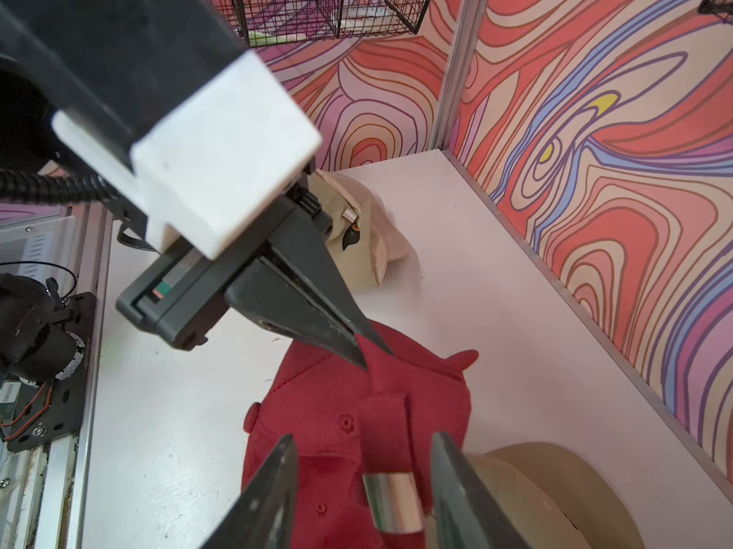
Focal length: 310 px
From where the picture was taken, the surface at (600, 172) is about 0.465 m away.
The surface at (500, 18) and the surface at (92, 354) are 0.833 m apart.
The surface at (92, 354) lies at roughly 0.430 m from the camera.
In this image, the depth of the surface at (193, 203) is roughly 0.061 m.
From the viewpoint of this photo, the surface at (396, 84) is 0.646 m away.
